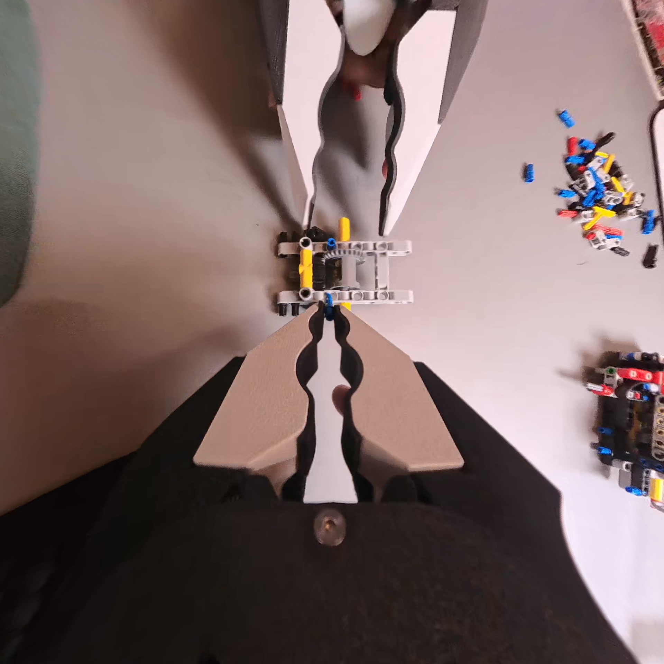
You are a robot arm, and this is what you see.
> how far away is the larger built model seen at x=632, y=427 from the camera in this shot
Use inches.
Around 9 inches.
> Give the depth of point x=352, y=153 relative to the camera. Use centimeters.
Around 21 centimeters.
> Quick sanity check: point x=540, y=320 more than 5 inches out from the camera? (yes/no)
Yes.
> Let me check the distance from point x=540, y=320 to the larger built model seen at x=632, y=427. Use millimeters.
Around 110 millimeters.
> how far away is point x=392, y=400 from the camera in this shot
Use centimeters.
Around 8 centimeters.
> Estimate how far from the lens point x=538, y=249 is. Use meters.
Around 0.24 meters.
